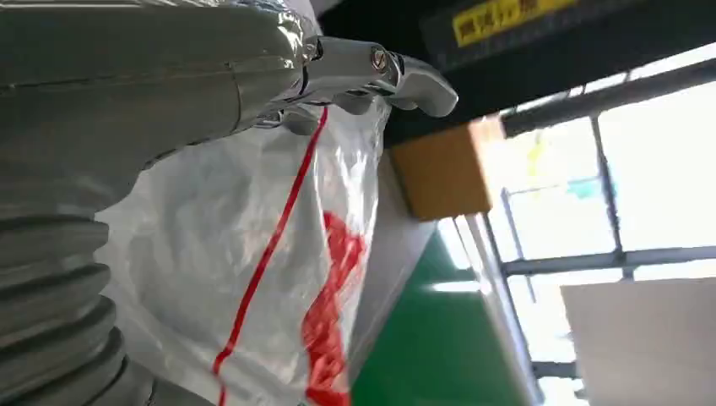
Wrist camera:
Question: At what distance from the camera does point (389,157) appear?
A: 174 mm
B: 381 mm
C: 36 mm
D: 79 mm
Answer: B

